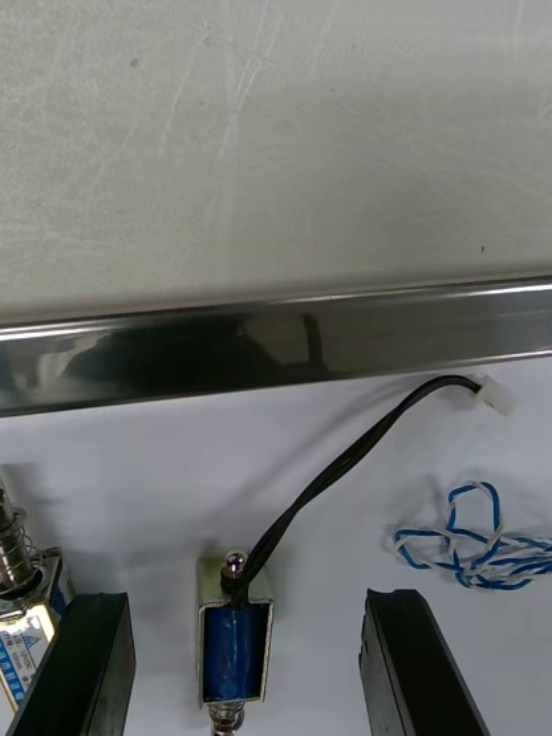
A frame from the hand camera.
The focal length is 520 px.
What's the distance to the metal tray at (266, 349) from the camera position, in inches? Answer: 3.9 inches
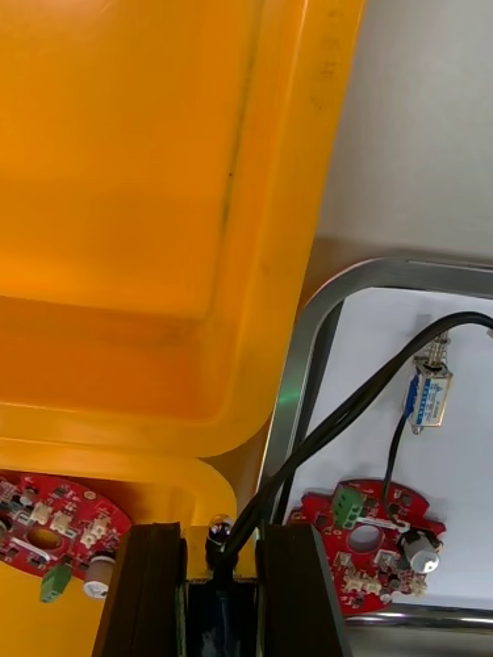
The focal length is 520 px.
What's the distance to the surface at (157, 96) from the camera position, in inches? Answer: 7.3 inches
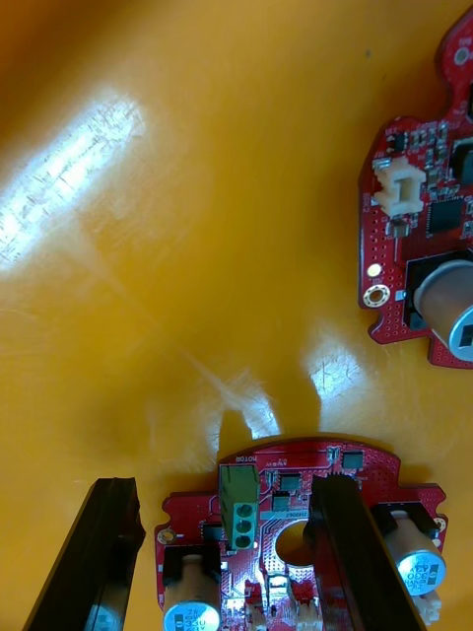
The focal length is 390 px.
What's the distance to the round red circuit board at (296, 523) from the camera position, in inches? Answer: 4.7 inches
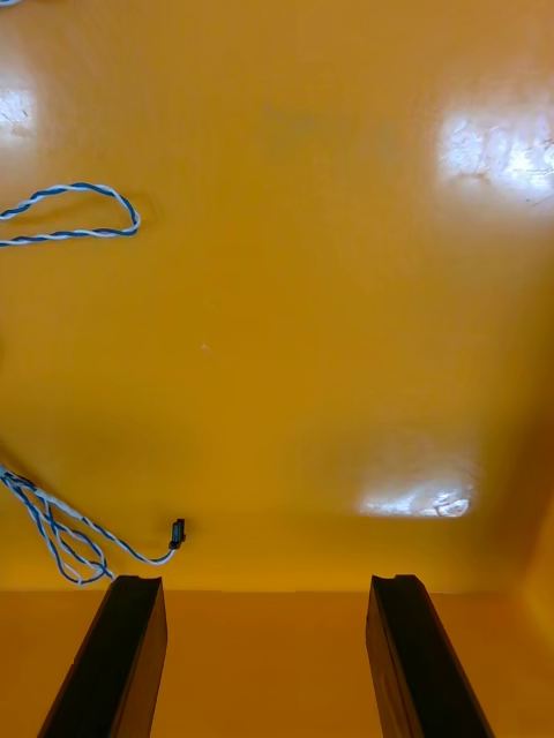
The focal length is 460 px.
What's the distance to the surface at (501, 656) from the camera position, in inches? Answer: 8.0 inches
